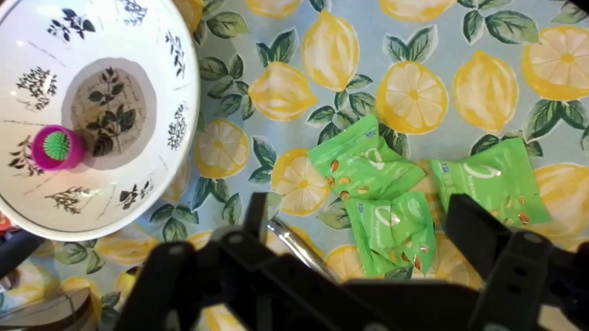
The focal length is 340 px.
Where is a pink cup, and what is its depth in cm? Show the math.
Pixel: (76, 151)
Edge pixels: (58, 125), (58, 169)
Apparent span = 169 - 125 = 44 px
True span ≈ 5.9 cm
Distance = focal length * true span / apparent span = 340 * 5.9 / 44 = 45.6 cm
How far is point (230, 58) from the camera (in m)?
0.427
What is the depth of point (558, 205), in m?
0.330
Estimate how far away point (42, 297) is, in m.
0.484
